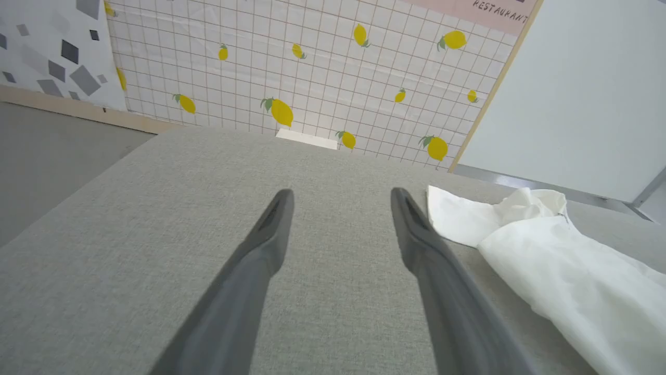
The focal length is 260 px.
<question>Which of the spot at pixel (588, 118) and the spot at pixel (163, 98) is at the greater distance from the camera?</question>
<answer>The spot at pixel (588, 118)</answer>
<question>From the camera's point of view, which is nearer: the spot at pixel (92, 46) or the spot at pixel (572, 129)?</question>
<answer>The spot at pixel (92, 46)</answer>
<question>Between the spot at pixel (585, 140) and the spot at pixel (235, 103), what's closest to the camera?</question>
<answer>The spot at pixel (235, 103)</answer>
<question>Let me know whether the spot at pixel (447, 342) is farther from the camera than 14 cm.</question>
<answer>No</answer>
